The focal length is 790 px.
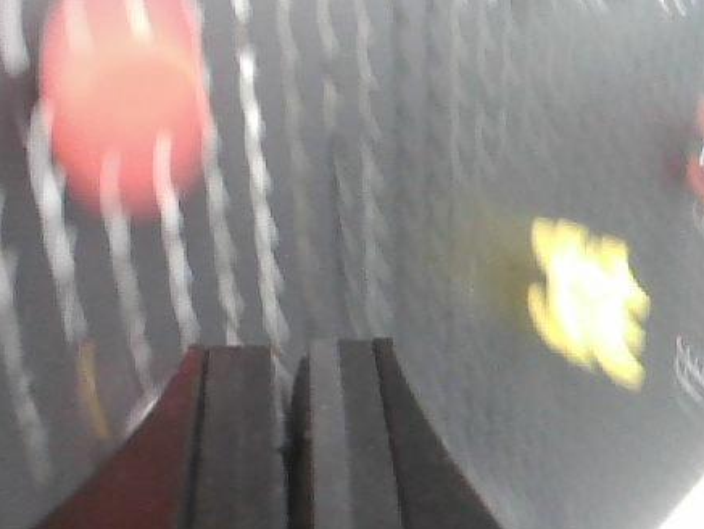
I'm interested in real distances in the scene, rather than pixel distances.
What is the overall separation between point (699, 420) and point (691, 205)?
184 mm

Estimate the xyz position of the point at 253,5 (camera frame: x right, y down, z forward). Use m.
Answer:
(-0.026, -0.070, 0.209)

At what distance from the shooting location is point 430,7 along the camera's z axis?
0.264 metres

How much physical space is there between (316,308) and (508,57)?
0.126 m

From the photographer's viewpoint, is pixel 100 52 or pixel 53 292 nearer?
pixel 100 52

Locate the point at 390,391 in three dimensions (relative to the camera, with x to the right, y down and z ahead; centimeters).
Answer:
(0.5, 1.5, 10.0)

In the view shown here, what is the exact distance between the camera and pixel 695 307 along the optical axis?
52.7cm

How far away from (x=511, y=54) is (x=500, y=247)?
80 millimetres

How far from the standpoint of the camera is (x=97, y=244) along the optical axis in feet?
0.640

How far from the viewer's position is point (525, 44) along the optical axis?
0.312 metres

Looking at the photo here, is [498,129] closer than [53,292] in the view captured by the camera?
No

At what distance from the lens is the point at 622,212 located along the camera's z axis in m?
0.416

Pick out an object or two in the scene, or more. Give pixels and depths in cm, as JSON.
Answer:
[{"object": "blurred red button", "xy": [121, 86], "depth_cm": 17.1}]

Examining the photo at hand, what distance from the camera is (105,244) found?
197 millimetres

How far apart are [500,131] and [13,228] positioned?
19.9 cm

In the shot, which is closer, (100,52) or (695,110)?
(100,52)

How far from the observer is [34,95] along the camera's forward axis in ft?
0.571

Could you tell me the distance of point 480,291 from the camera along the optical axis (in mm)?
335
